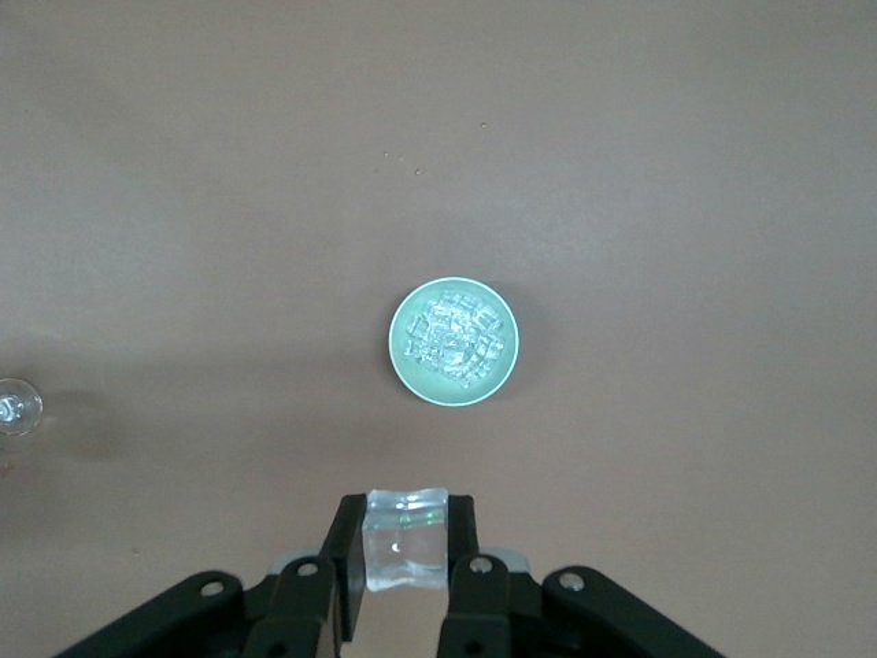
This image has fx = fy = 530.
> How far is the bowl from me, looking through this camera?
around 570mm
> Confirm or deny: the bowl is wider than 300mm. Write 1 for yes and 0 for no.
0
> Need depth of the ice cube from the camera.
around 145mm
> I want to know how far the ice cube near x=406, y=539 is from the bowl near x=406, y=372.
around 426mm
